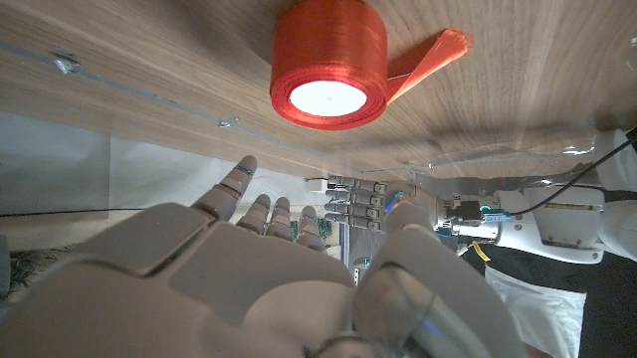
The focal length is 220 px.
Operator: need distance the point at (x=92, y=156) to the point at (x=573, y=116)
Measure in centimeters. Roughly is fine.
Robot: 74 centimeters
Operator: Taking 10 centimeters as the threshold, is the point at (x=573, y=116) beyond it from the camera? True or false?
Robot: True
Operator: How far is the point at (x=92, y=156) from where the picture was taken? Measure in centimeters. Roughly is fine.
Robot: 41 centimeters
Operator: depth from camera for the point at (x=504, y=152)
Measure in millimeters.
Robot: 409 millimeters
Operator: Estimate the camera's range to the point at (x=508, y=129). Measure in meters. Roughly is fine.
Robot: 0.31 meters
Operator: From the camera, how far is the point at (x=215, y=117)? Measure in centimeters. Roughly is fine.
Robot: 33 centimeters
